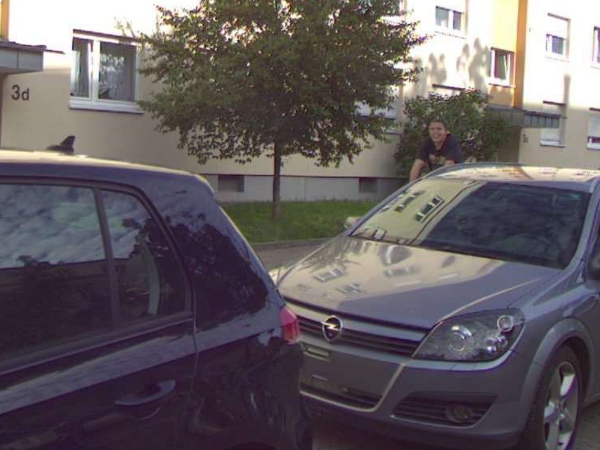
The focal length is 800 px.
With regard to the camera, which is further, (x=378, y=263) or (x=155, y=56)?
(x=155, y=56)

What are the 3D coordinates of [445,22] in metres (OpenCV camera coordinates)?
(3.91, -5.40, 23.21)

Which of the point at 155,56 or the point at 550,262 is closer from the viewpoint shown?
the point at 550,262

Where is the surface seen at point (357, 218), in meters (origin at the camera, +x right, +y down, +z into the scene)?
(0.38, -0.05, 5.84)

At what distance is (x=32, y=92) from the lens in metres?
13.2

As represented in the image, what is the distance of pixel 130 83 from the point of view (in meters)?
15.5

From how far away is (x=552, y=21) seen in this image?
27609 millimetres

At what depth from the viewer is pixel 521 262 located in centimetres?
468

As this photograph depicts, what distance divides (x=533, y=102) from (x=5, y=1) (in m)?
18.6

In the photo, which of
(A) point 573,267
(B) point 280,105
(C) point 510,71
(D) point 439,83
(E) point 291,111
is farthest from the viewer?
(C) point 510,71

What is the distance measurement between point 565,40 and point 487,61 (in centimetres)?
574

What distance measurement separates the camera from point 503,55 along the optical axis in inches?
1071

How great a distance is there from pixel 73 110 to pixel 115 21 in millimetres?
1863

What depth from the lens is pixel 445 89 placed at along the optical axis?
2339 cm

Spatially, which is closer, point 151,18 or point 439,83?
point 151,18

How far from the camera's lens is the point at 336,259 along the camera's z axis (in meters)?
4.82

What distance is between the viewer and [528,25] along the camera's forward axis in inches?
1051

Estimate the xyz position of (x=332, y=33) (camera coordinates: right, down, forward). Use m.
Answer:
(0.43, -2.64, 11.66)

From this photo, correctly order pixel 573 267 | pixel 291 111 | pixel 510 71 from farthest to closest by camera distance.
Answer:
pixel 510 71
pixel 291 111
pixel 573 267

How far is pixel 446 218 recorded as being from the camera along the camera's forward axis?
21.3ft

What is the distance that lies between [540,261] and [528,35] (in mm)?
23465

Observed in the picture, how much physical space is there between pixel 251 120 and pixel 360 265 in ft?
26.0

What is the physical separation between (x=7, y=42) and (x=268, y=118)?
422cm
